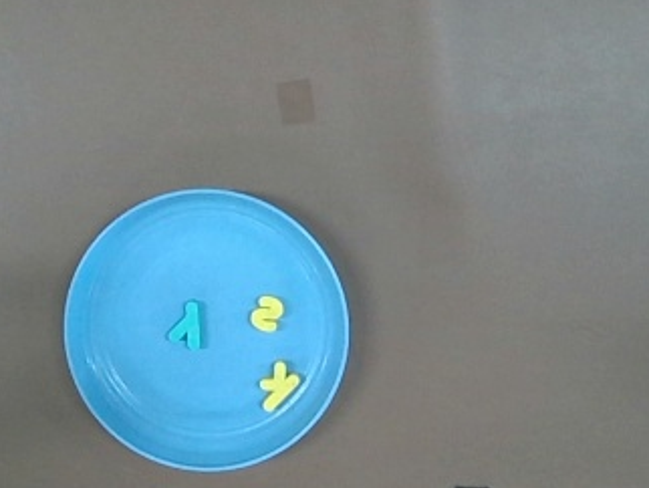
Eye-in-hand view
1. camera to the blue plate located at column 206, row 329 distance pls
approx. 55.8cm
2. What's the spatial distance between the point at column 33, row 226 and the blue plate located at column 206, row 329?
approx. 14.6cm
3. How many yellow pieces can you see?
You can see two yellow pieces.
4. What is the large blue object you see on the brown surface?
A plate
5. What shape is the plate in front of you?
Round
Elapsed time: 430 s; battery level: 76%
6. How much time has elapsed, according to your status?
430 s
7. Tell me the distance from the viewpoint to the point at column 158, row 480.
approx. 57.3cm
